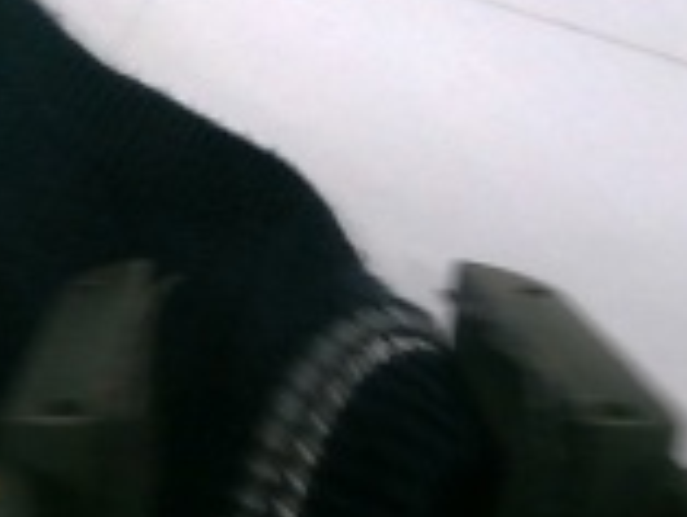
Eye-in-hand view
How far away does the spot at (409, 286) sit from the point where this was shot? 10.5 cm or so.
Check if the spot at (531, 116) is closer to camera than the spot at (32, 190). No.
the depth at the spot at (597, 107)? The depth is 13.4 cm.
Find the depth of the spot at (339, 2). Its depth is about 14.0 cm.
is the camera less than 9 cm away from the spot at (242, 89) No.
From the spot at (597, 107), how far is the spot at (531, 116)? It's about 0.9 cm.
